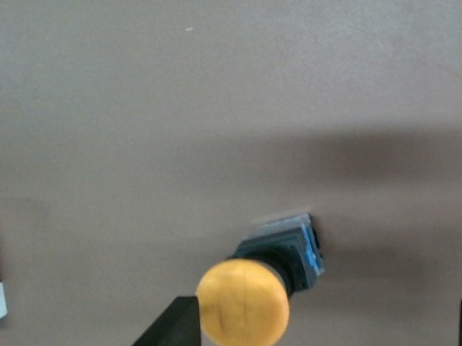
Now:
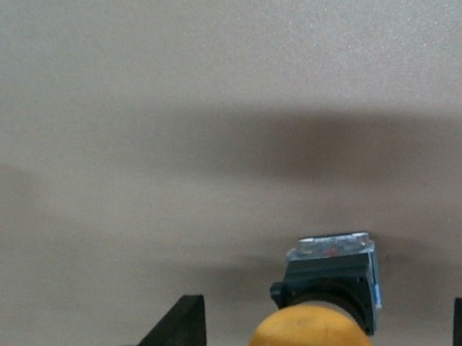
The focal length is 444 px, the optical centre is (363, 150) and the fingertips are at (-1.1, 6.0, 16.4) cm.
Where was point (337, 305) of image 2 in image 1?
[264, 262]
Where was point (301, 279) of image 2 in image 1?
[247, 251]
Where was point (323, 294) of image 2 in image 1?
[256, 256]
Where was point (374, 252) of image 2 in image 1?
[310, 228]
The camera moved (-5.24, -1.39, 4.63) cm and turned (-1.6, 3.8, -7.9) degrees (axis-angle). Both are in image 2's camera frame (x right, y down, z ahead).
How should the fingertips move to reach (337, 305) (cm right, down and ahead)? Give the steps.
In image 1: (264, 262)
Lens distortion: small
With the camera's turn undone = (264, 262) rotated by (1.6, -3.8, 7.9) degrees = (219, 234)
Parallax in x = 219 - 337 = -118 px
Pixels from centre = 219 - 363 = -144 px
Depth = (focal length * move right - pixels from centre * move ahead) / parallax = (444 * (-5.24) - (-144) * 4.63) / (-118) = (-2326.56 - (-666.72)) / (-118) = -1659.84 / (-118) = 14.1 cm
Right of the camera = (x - centre x) * depth / focal length = (337 - 363) * 14.1 / 444 = -0.8 cm
Down from the camera = (y - centre y) * depth / focal length = (305 - 150) * 14.1 / 444 = 4.9 cm
Offset = (right, down, depth) - fingertips = (-0.8, 4.9, 14.1) - (-1.1, 6.0, 16.4) = (0.3, -1.1, -2.3) cm
Is that point where the fingertips would close? maybe
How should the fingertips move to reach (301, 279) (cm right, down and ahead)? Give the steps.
In image 1: (247, 251)
Lens distortion: small
With the camera's turn undone = (247, 251) rotated by (1.6, -3.8, 7.9) degrees = (204, 221)
Parallax in x = 204 - 301 = -97 px
Pixels from centre = 204 - 363 = -159 px
Depth = (focal length * move right - pixels from centre * move ahead) / parallax = (444 * (-5.24) - (-159) * 4.63) / (-97) = (-2326.56 - (-736.17)) / (-97) = -1590.39 / (-97) = 16.4 cm
Right of the camera = (x - centre x) * depth / focal length = (301 - 363) * 16.4 / 444 = -2.3 cm
Down from the camera = (y - centre y) * depth / focal length = (279 - 150) * 16.4 / 444 = 4.8 cm
Offset = (right, down, depth) - fingertips = (-2.3, 4.8, 16.4) - (-1.1, 6.0, 16.4) = (-1.2, -1.2, 0.0) cm
Is that point where the fingertips would close? maybe
